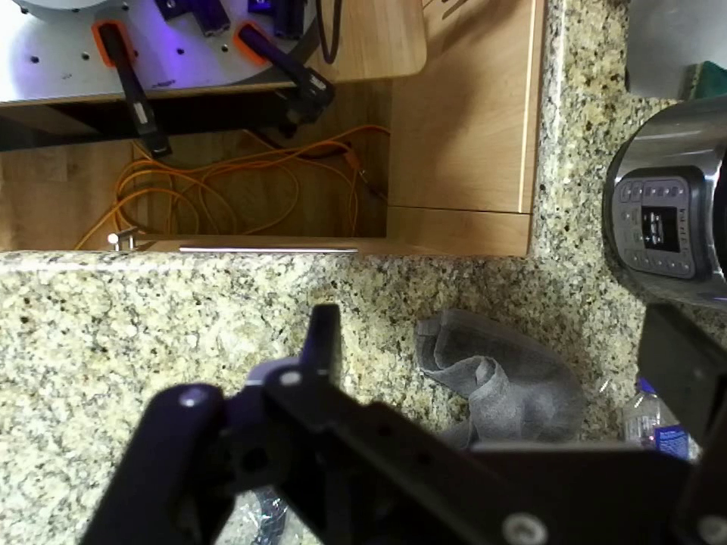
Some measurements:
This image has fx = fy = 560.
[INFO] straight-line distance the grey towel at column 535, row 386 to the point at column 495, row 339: 7 centimeters
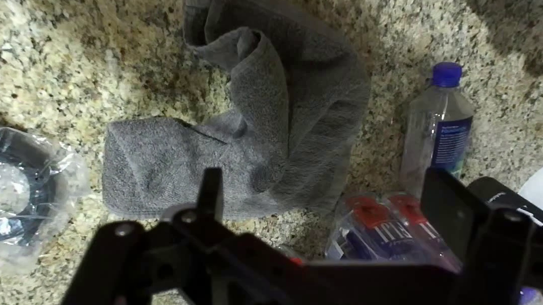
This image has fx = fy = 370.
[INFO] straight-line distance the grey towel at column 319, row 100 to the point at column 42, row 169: 29 centimeters
